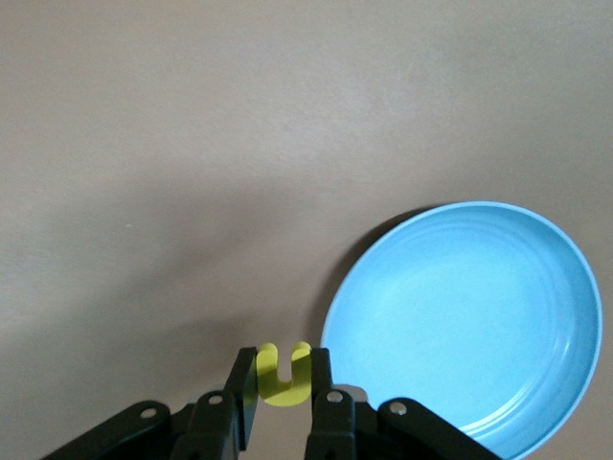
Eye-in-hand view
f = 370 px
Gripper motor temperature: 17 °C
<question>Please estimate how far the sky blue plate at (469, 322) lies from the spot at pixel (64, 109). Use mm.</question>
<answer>299</answer>
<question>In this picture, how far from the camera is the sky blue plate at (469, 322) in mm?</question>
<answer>266</answer>
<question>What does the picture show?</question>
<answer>A black gripper holds a small yellow U-shaped piece beside a round blue plate on a plain surface.</answer>
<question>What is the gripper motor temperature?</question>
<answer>17 °C</answer>
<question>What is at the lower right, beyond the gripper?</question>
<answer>It is a round blue plate.</answer>
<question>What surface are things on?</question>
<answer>A plain greyish-beige surface</answer>
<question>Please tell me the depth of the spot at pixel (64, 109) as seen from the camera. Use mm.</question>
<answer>217</answer>
